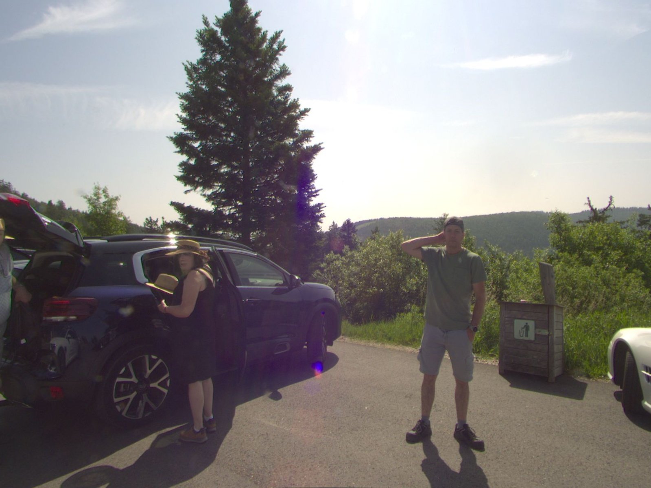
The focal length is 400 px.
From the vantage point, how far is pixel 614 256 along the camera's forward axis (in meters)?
13.7

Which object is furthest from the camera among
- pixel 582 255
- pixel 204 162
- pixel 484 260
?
pixel 582 255

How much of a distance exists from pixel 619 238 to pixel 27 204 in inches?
687

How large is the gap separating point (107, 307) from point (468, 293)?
292 cm

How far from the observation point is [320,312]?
6052 millimetres

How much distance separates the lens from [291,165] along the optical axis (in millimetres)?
14201

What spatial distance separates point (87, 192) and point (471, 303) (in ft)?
60.6

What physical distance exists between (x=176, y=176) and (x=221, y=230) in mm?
3613

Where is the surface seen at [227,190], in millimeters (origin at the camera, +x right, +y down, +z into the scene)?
(-3288, -1720, 13457)

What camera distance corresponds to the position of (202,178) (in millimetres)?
14678

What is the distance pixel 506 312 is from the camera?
527 cm

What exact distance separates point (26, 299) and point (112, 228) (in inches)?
631

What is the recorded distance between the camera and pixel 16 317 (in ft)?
10.7

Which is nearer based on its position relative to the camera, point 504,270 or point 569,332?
point 569,332

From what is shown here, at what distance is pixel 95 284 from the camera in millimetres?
3316

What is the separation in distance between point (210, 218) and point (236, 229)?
1.31m

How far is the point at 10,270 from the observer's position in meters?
3.10

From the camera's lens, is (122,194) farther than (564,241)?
Yes

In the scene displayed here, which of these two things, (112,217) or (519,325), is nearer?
(519,325)

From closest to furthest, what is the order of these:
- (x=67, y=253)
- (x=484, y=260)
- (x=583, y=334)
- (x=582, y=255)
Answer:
(x=484, y=260)
(x=67, y=253)
(x=583, y=334)
(x=582, y=255)

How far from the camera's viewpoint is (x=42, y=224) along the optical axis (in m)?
3.15

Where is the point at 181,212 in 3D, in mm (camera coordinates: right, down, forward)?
(-5663, -1177, 15760)

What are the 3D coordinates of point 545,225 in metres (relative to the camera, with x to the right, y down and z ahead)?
(8.35, -0.66, 15.18)
